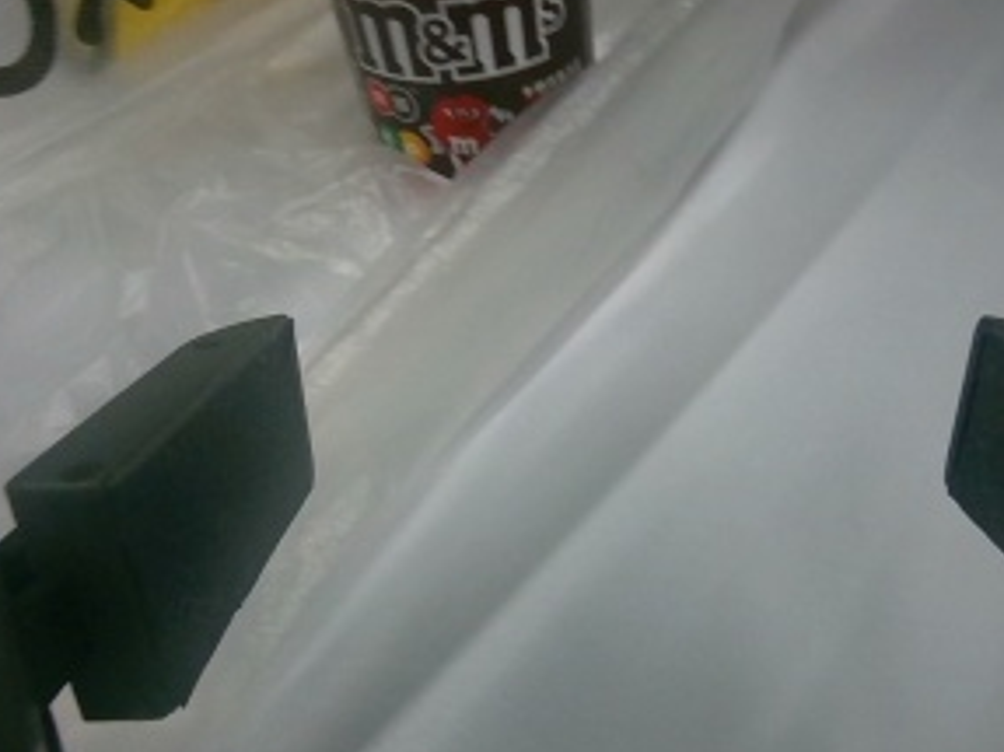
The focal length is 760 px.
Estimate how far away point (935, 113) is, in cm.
22.1
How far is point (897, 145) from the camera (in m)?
0.212
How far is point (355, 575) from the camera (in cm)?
13.7
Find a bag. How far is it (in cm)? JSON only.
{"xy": [99, 222], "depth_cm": 21.4}
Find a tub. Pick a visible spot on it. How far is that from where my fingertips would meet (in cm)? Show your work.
Where the fingertips would meet: pixel (611, 345), depth ≈ 10.8 cm
Tub: pixel (456, 43), depth ≈ 17.0 cm
Forward = object depth - fingertip depth = 17.0 - 10.8 = 6.2 cm
Right of the fingertips ≈ -3.2 cm
Down from the fingertips ≈ -7.1 cm
Total distance = √(forward² + right² + down²) = √(6.2² + (-3.2)² + (-7.1)²) = 10.0 cm
